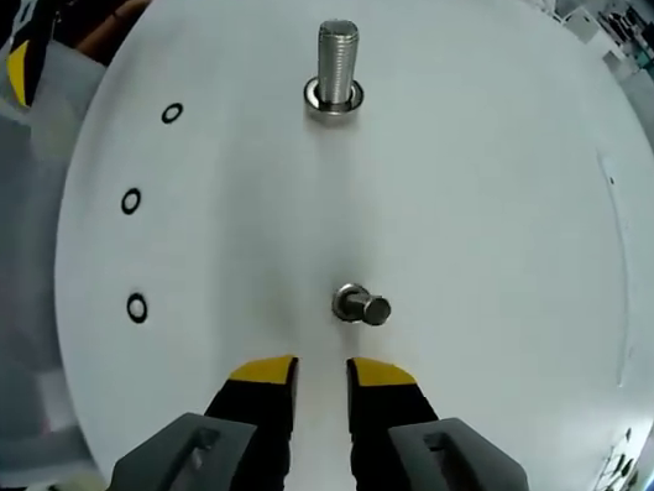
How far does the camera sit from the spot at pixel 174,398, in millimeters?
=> It's 119 millimeters away.
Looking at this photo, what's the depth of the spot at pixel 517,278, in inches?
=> Close to 5.4 inches.
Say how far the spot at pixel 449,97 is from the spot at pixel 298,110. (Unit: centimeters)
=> ~11.5 centimeters
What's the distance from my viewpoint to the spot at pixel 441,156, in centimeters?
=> That's 15.0 centimeters.
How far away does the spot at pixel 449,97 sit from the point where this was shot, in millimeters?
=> Roughly 161 millimeters.
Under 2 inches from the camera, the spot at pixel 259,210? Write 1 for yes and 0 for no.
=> 0
